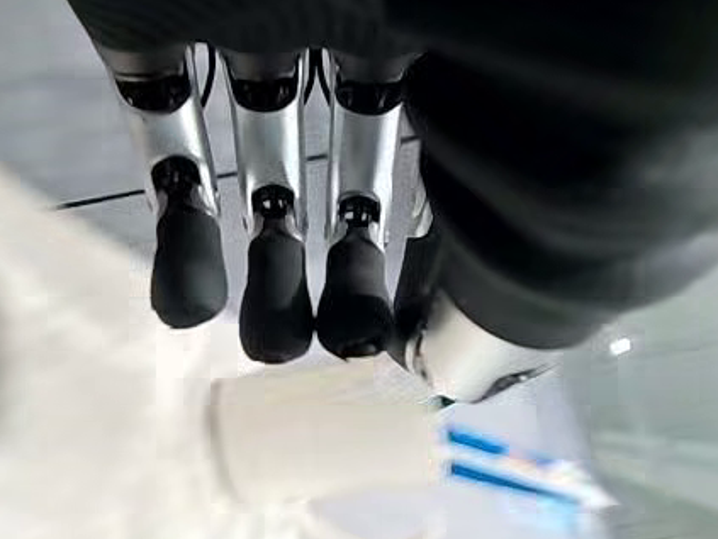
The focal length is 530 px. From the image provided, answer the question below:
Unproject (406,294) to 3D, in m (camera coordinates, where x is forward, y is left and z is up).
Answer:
(0.118, -0.010, -0.006)

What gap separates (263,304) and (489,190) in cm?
7.7

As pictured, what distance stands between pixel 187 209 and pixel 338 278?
4.1cm

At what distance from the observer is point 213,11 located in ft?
0.228

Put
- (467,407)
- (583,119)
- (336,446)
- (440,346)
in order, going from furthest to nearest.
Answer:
1. (467,407)
2. (336,446)
3. (440,346)
4. (583,119)

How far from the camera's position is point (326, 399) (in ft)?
0.967

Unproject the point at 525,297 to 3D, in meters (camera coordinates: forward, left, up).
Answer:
(0.077, -0.023, -0.004)

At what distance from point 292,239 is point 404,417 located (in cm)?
17.6

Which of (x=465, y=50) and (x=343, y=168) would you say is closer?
(x=465, y=50)

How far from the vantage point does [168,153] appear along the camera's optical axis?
13.2cm

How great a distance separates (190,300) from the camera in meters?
0.122

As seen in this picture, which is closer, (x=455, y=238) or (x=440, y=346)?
(x=455, y=238)

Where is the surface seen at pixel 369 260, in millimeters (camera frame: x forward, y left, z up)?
(134, -2, 2)

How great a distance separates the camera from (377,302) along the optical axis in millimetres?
126

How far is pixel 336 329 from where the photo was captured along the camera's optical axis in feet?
0.404

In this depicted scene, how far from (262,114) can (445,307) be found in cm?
7.1

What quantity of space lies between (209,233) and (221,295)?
0.63 inches

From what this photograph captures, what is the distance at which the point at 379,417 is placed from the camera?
29.1 centimetres

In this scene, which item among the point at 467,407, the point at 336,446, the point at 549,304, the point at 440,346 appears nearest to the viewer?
the point at 549,304

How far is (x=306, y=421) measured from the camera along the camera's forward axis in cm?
29.1

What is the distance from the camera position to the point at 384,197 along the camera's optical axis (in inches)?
5.51

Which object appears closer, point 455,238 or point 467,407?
point 455,238
